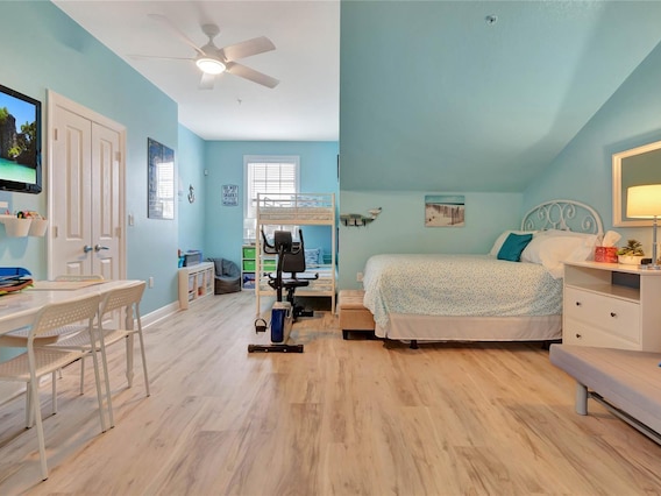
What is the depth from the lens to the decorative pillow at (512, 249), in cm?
373.6
